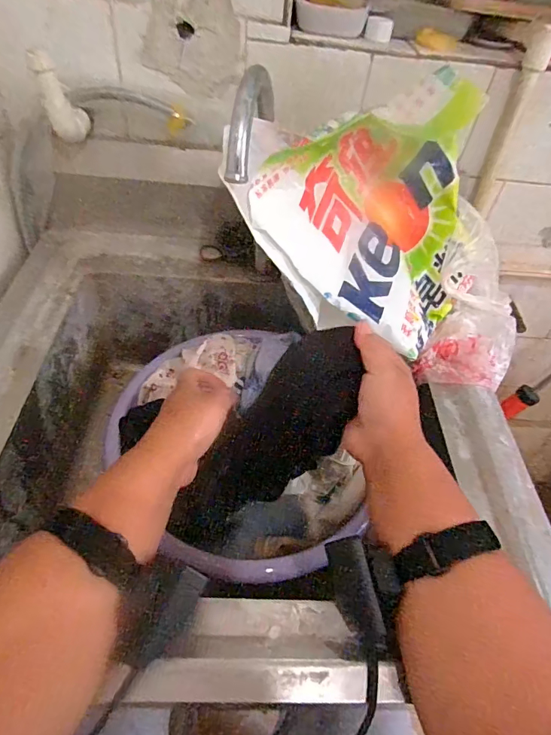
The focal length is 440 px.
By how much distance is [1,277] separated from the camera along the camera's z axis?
55.0cm

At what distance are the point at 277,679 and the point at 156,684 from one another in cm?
8.5

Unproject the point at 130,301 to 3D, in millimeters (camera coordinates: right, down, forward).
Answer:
(-216, -98, 660)

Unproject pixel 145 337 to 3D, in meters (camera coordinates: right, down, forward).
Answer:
(-0.206, -0.047, 0.702)

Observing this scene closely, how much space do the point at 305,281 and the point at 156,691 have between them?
39.8 centimetres

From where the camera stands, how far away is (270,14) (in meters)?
0.494

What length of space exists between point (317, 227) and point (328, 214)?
0.079ft

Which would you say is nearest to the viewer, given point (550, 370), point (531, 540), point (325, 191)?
point (531, 540)

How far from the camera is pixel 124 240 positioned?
641 millimetres

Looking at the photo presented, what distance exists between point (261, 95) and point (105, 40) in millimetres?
220

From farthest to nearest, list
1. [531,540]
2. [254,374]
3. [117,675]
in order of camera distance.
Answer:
[254,374] → [531,540] → [117,675]

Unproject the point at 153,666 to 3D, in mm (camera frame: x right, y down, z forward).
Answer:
(-85, 210, 311)

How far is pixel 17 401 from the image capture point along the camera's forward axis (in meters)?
0.453

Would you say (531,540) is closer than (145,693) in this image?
No

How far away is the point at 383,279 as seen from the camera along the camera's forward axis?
1.712 ft

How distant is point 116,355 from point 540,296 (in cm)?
71.7

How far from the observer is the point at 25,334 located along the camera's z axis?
501mm

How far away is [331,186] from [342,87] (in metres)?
0.135

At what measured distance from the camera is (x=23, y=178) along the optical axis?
0.584m

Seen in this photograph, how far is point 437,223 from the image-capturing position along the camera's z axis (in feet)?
1.777

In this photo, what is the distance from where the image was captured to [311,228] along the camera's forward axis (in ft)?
1.655

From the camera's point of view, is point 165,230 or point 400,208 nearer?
point 400,208

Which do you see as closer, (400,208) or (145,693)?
(145,693)
